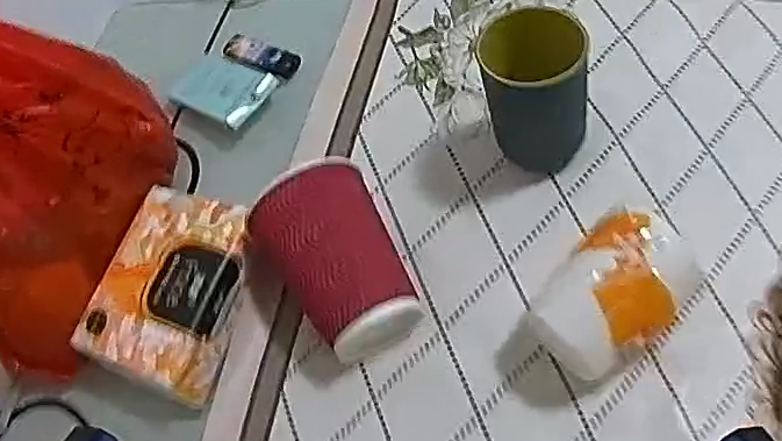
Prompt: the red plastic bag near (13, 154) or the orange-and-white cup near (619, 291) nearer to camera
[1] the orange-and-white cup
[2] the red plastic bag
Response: 1

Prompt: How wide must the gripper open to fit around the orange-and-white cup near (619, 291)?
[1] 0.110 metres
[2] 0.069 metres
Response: 2

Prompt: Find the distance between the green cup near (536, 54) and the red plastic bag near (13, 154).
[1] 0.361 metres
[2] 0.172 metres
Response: 1

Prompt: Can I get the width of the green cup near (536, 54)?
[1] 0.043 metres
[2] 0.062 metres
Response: 2

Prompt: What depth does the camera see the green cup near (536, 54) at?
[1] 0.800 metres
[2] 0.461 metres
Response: 2

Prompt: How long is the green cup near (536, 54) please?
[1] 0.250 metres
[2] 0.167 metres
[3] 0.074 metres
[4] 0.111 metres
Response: 4

